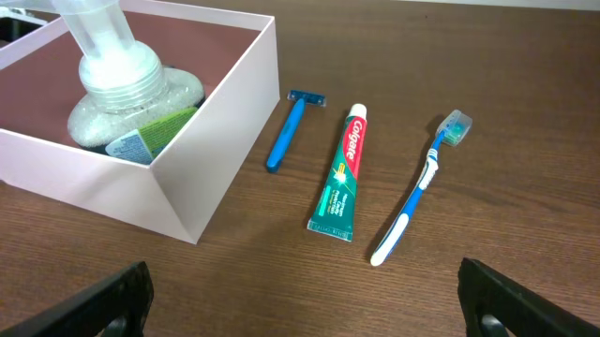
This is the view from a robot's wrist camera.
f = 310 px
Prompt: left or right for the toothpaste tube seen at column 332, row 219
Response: Right.

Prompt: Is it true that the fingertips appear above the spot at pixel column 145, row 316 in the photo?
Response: Yes.

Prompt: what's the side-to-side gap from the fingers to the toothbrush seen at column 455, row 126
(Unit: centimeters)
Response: 15 centimeters right.

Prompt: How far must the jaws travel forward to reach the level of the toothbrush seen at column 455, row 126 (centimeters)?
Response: 22 centimeters.

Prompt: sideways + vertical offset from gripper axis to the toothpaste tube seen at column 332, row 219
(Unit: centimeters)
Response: 3 centimeters right; 6 centimeters down.

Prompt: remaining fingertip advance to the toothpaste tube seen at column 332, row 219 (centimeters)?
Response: 13 centimeters.

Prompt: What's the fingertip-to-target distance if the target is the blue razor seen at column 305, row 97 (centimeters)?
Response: 27 centimeters.

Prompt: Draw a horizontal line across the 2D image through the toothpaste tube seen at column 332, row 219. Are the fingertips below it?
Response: Yes.

